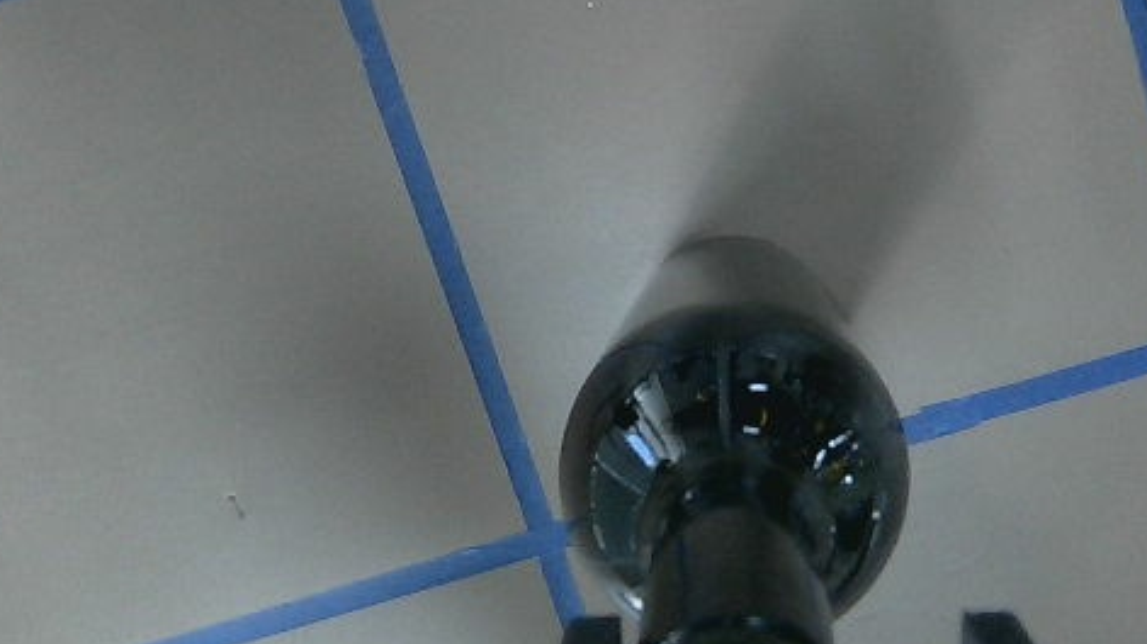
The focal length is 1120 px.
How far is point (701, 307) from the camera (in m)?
0.25
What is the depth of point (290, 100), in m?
0.38
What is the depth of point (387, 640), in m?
0.40
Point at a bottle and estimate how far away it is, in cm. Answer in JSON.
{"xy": [732, 443], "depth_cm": 21.1}
